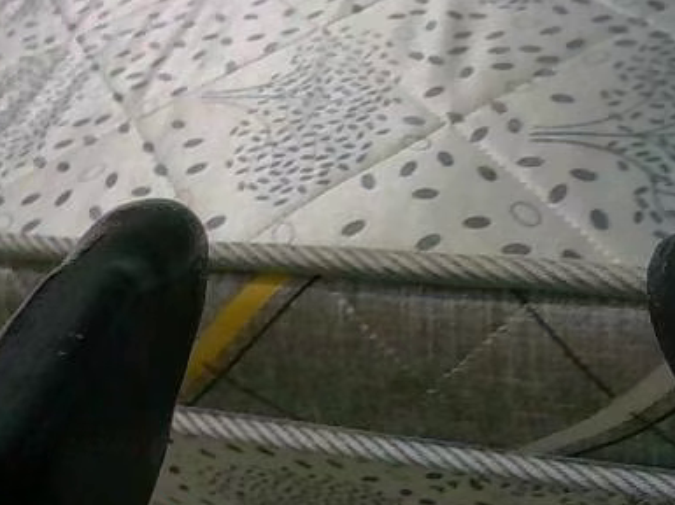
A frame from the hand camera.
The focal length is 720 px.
Prompt: From this vantage point, how far off is the point at 600,249? Answer in cm. Roughly is fine.
Response: Approximately 22 centimetres

Prompt: From this vantage point, how far off is the point at 355,419? Answer in cm. Roughly is fine.
Response: Approximately 26 centimetres

Prompt: From this vantage point, how far off is the point at 309,295? Answer in cm. Roughly is fine.
Response: Approximately 25 centimetres

